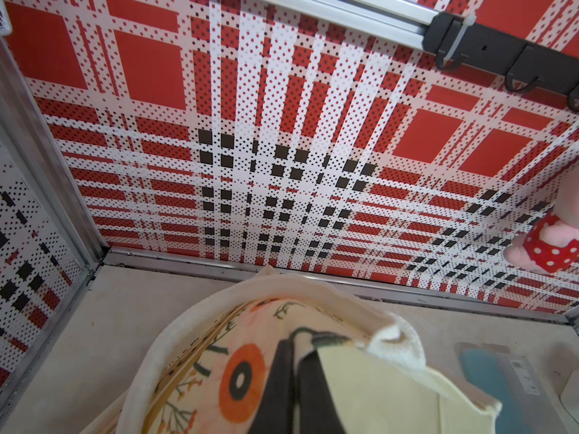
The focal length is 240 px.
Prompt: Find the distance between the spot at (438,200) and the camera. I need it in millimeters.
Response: I'd estimate 435 millimeters.

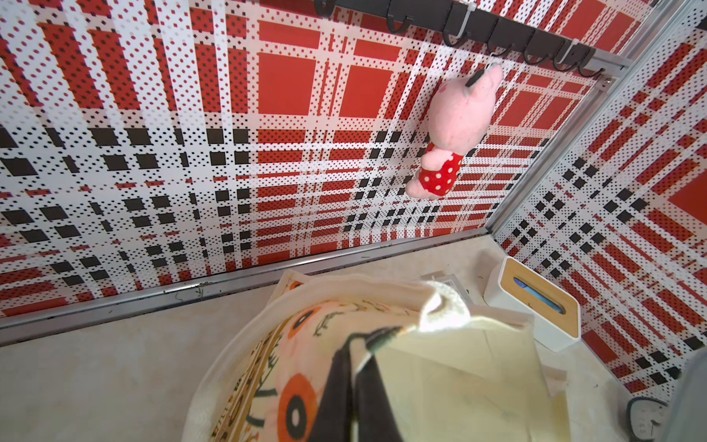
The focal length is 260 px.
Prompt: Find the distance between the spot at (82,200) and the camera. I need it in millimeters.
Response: I'd estimate 325 millimeters.

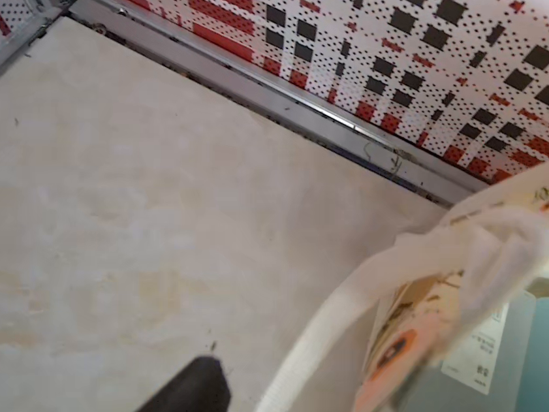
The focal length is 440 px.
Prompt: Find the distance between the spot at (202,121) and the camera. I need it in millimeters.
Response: I'd estimate 448 millimeters.

